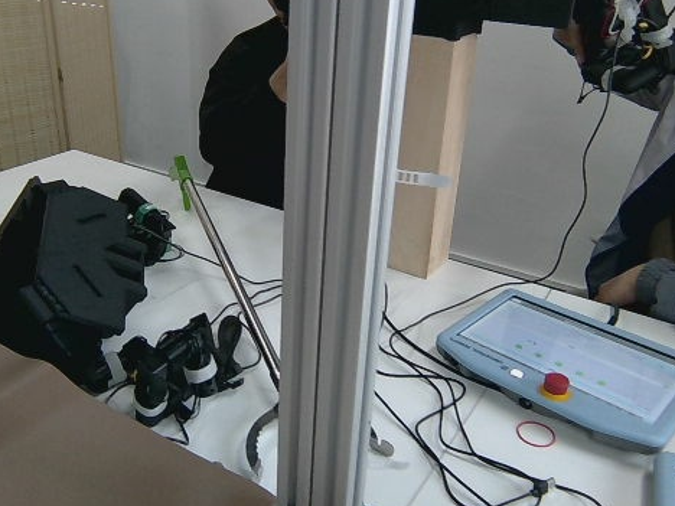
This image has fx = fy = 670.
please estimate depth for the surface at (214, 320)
39.0 inches
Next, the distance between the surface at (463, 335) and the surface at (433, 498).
10.9 inches
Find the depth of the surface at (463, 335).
37.4 inches
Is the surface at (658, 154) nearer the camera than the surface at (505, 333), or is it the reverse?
the surface at (505, 333)
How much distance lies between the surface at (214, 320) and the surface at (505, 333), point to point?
16.5 inches
